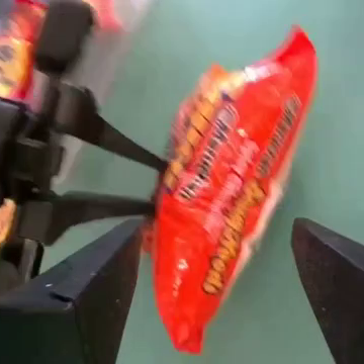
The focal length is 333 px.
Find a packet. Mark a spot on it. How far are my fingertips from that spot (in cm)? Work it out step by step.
Where the fingertips would meet: at (224, 239), depth ≈ 10.9 cm
Packet: at (236, 182), depth ≈ 15.1 cm
Ahead = object depth − fingertip depth = 15.1 − 10.9 = 4.2 cm
Right of the fingertips ≈ 1.0 cm
Down from the fingertips ≈ -1.8 cm
Straight-line distance = √(ahead² + right² + down²) = √(4.2² + 1.0² + (-1.8)²) = 4.7 cm
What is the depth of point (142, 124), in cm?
29.2
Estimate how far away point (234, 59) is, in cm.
24.7
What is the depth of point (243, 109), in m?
0.147
